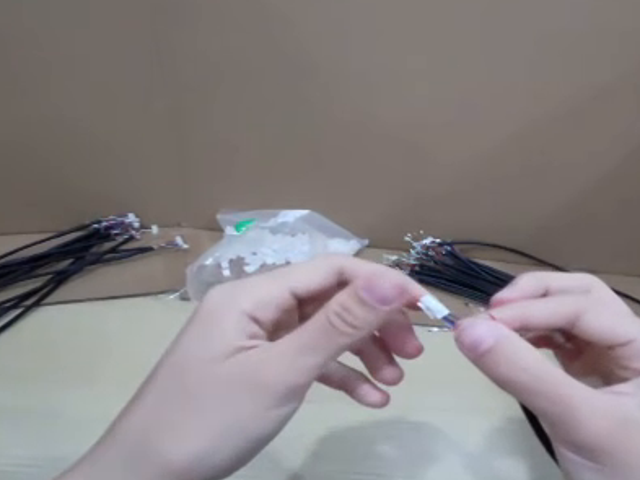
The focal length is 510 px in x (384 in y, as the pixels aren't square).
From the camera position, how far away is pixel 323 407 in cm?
44.2

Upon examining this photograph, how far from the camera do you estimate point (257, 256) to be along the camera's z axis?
2.177ft

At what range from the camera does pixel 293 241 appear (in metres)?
0.667

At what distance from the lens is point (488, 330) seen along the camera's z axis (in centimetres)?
16.2

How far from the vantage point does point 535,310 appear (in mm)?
165

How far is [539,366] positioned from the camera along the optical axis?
0.148 meters

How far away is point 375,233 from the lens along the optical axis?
719 mm

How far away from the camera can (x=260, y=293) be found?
182 millimetres

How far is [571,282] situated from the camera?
0.609 feet
